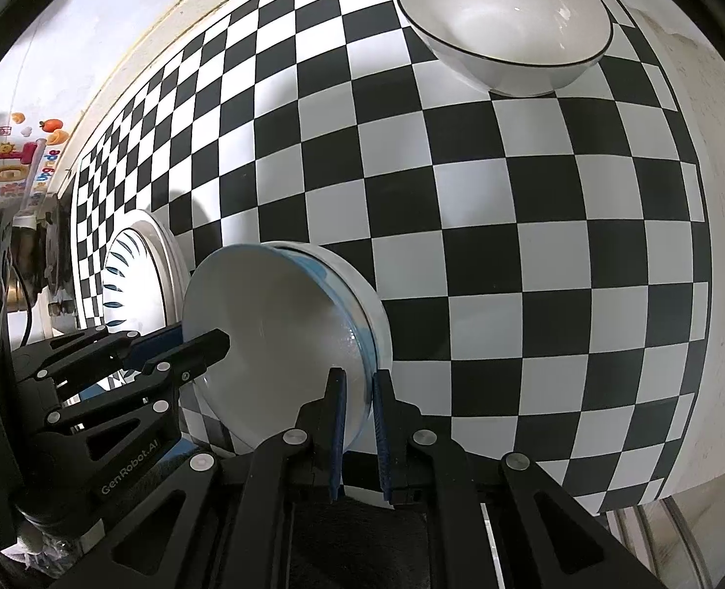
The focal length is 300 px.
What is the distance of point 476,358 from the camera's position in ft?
0.560

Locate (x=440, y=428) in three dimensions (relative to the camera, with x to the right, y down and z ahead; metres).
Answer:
(0.052, 0.089, 0.184)

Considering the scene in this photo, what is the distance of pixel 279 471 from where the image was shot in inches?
2.37

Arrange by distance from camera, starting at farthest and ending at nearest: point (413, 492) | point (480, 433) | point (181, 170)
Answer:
1. point (181, 170)
2. point (480, 433)
3. point (413, 492)

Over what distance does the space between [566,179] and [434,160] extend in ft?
0.263

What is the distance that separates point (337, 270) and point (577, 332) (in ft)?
0.464

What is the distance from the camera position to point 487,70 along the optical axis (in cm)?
10.4

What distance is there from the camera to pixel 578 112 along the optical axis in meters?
0.124

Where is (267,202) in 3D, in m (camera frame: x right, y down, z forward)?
(-0.071, -0.069, 0.213)

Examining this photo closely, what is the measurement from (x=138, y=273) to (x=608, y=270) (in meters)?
0.412

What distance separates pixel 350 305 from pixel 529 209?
0.380 ft

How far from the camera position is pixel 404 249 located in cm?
17.9

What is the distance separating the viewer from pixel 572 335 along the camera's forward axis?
0.479 feet

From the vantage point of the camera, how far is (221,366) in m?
0.164

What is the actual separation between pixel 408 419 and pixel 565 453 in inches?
6.16

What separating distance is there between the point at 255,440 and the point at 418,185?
0.180 meters

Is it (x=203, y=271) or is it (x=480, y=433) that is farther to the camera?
(x=480, y=433)

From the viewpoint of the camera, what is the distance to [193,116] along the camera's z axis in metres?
0.239

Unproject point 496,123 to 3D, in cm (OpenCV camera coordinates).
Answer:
(7.9, -10.2, 14.6)

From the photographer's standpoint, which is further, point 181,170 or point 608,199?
point 181,170

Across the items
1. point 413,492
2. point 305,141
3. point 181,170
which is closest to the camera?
point 413,492

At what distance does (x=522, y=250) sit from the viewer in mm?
153
